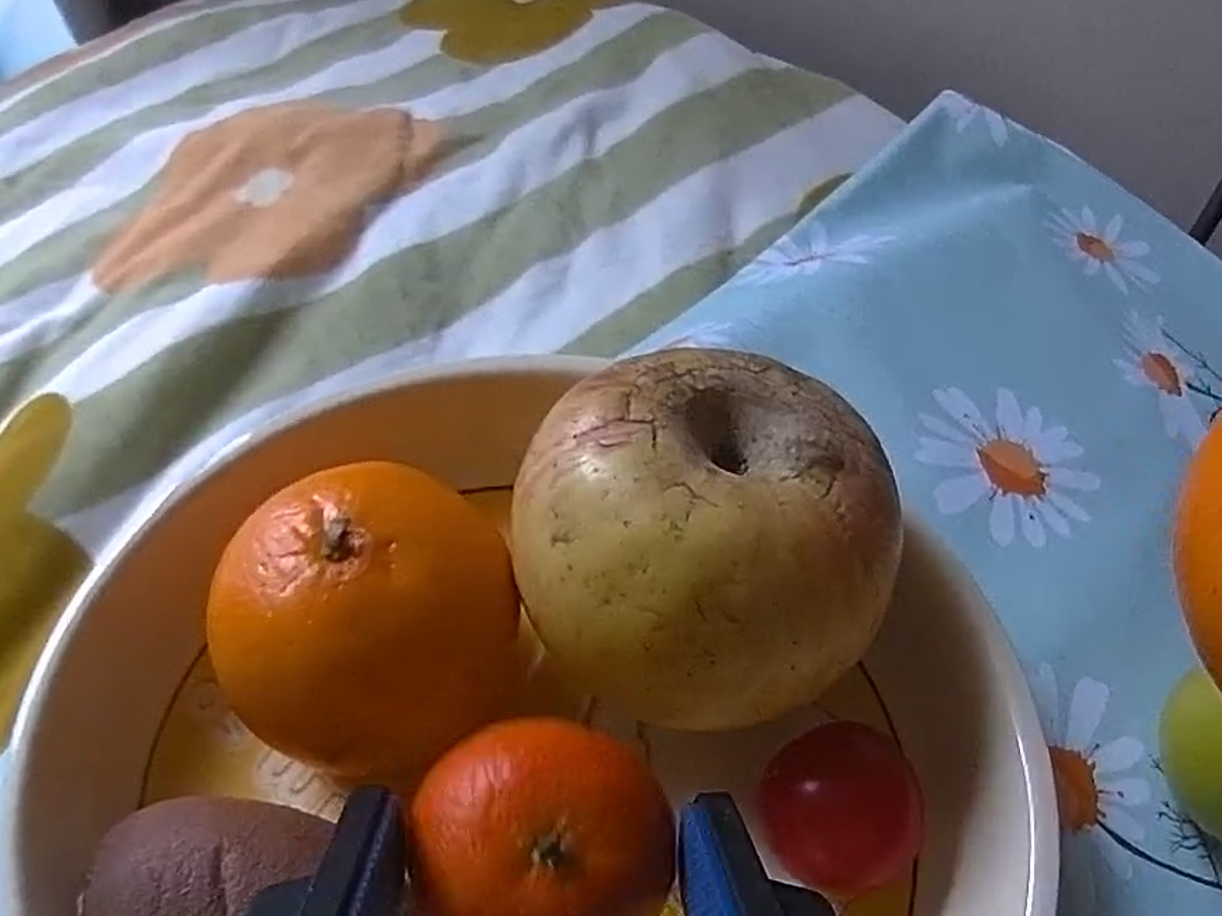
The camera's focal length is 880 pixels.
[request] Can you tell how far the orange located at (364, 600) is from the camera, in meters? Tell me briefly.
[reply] The depth of the orange located at (364, 600) is 0.143 m.
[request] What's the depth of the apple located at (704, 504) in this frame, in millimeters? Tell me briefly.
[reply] The apple located at (704, 504) sits 130 mm from the camera.
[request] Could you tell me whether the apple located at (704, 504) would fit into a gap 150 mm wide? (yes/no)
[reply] yes
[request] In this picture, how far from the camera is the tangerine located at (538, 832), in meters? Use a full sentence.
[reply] From the viewpoint of this photo, the tangerine located at (538, 832) is 0.097 m away.
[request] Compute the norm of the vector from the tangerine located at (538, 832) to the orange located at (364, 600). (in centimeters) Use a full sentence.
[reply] A straight line from the tangerine located at (538, 832) to the orange located at (364, 600) would be 6.0 cm long.
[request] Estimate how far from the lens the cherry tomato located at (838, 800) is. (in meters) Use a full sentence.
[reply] From the lens, the cherry tomato located at (838, 800) is about 0.145 m away.
